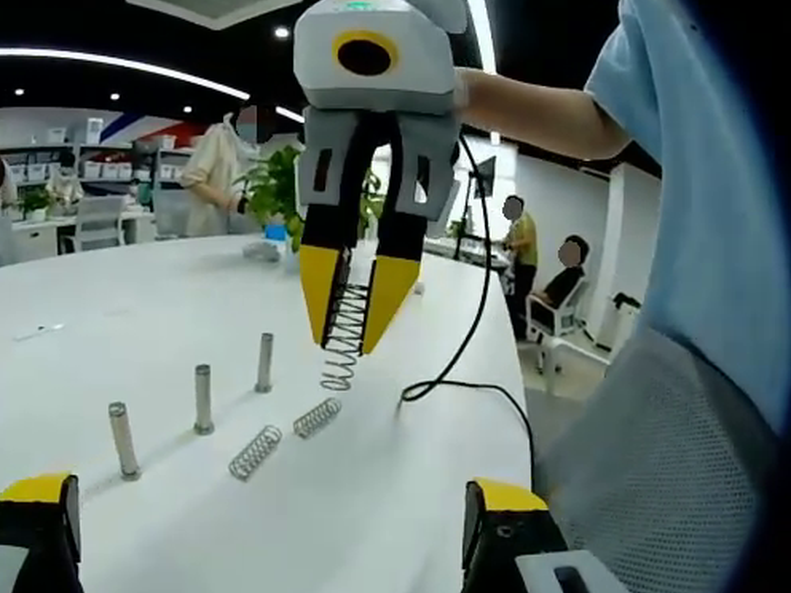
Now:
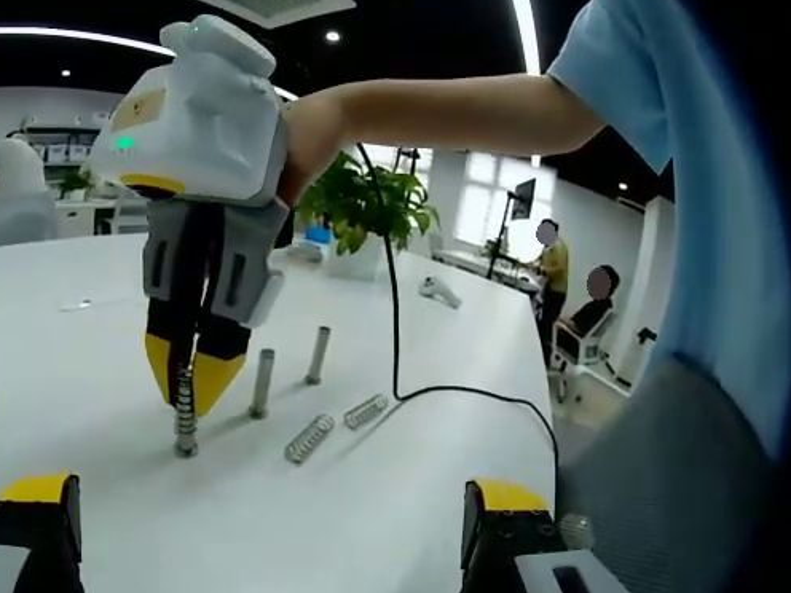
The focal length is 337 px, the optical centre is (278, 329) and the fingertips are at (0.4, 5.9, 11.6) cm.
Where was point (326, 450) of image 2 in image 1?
[274, 462]
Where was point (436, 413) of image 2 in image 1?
[396, 410]
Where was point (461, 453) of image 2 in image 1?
[424, 450]
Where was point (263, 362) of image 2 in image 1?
[200, 379]
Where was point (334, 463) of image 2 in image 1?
[284, 474]
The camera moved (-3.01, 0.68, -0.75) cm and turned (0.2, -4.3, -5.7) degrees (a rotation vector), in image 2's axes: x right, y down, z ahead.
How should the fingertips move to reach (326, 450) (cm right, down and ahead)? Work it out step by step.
Same point in image 1: (274, 462)
Lens distortion: small
Corrected for the turn = (274, 462) rotated by (-0.2, 4.3, 5.7) degrees = (286, 464)
Disparity in x = 286 − 326 = -40 px
Pixels from centre = 286 − 278 = 8 px
Depth = (focal length × move right − pixels from centre × move ahead) / disparity = (337 × (-3.01) − 8 × (-0.75)) / (-40) = (-1014.37 − (-6)) / (-40) = -1008.37 / (-40) = 25.2 cm
Right of the camera ≈ 3.7 cm
Down from the camera ≈ 9.5 cm
From the fingertips = (right, down, depth) − fingertips = (3.7, 9.5, 25.2) − (0.4, 5.9, 11.6) = (3.3, 3.6, 13.6) cm
Between the fingers? no
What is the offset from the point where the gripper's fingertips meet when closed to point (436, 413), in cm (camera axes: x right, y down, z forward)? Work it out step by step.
Same point in image 1: (396, 410)
Lens distortion: too large to triangulate
Depth ≈ 30.8 cm
Right of the camera ≈ 16.0 cm
Down from the camera ≈ 8.5 cm
From the fingertips = (right, down, depth) − fingertips = (16.0, 8.5, 30.8) − (0.4, 5.9, 11.6) = (15.6, 2.6, 19.2) cm
Between the fingers? no
